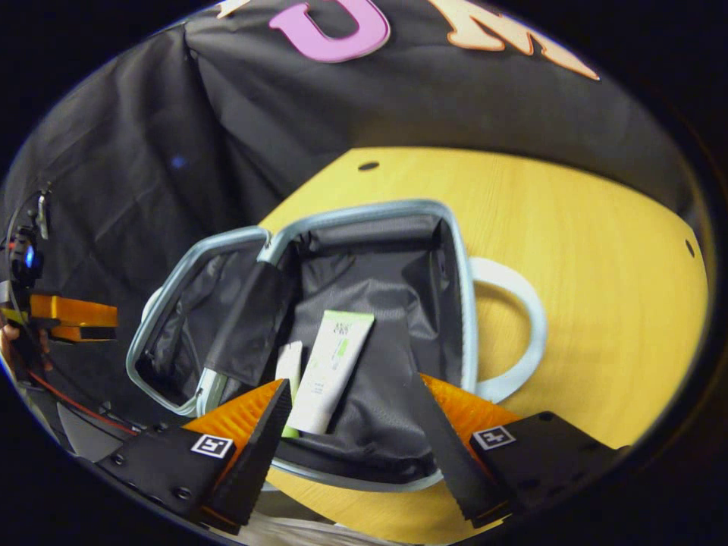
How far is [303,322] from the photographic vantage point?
283mm

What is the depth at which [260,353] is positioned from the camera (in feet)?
0.750

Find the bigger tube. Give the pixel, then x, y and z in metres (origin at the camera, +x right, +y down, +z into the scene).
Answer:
[332, 364], at (-0.030, 0.101, 0.223)

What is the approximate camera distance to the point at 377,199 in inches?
18.29

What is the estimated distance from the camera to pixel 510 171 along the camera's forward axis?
429 mm

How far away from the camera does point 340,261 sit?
0.339 m

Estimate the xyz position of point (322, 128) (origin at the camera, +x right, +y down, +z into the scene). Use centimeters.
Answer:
(-11.5, -49.6, 60.9)

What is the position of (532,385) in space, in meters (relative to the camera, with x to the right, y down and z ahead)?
(0.172, 0.124, 0.175)

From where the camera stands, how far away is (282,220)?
0.515 meters

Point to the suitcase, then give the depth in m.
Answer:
[461,303], 0.178 m

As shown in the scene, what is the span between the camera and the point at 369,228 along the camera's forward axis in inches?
12.21

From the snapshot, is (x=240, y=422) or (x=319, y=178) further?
(x=319, y=178)

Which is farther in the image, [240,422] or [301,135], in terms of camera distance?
[301,135]

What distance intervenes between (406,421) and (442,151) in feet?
2.150

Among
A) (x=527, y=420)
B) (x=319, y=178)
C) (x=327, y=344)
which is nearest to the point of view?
(x=527, y=420)

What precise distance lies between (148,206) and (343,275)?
2.555ft

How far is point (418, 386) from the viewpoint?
0.443ft

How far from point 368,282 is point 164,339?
321 millimetres

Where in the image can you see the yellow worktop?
(590,250)

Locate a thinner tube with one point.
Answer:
[289,375]

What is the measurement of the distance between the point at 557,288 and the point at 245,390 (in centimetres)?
37.9
